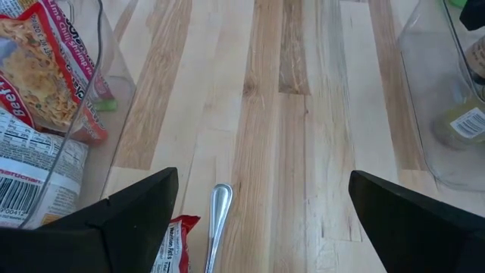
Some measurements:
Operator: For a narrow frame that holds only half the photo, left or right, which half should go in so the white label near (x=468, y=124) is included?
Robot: Right
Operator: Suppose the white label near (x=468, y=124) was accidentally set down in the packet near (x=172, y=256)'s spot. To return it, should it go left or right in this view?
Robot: Right
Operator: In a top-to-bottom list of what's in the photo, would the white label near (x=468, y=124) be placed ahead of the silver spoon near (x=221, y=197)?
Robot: Yes
